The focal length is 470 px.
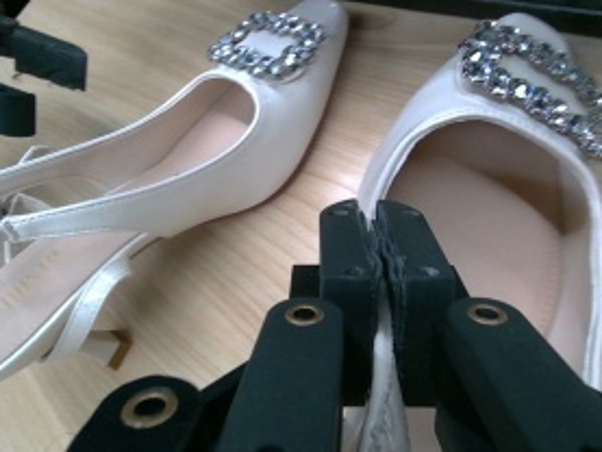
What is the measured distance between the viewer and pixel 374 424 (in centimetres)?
7.9

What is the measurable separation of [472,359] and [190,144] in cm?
22.1

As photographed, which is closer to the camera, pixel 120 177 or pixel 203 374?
pixel 203 374

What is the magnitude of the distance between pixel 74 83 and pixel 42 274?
0.125 meters

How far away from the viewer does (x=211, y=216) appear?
0.221 meters

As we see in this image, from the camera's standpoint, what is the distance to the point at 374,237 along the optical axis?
0.102m

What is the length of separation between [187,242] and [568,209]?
0.179 metres

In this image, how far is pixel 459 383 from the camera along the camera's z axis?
0.224ft

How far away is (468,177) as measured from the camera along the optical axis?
0.593ft

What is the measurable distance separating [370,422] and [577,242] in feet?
0.392

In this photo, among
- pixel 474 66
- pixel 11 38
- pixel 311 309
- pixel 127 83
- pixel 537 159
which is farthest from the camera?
pixel 127 83

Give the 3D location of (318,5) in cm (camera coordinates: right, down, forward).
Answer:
(0.9, -11.0, 23.1)

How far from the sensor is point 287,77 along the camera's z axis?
20.9cm

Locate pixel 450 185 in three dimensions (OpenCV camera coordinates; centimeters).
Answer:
(5.8, -1.6, 18.0)

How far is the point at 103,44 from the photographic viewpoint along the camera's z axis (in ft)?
1.253

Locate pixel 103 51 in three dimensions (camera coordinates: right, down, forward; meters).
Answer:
(-0.155, -0.138, 0.378)

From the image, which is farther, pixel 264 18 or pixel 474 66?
pixel 264 18

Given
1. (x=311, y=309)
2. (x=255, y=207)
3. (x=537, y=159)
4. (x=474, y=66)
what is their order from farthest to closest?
(x=255, y=207) > (x=537, y=159) > (x=474, y=66) > (x=311, y=309)

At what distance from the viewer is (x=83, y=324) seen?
7.66 inches

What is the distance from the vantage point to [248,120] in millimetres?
253

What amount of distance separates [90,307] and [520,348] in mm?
173

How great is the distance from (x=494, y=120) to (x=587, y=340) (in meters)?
0.077

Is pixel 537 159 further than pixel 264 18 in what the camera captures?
No
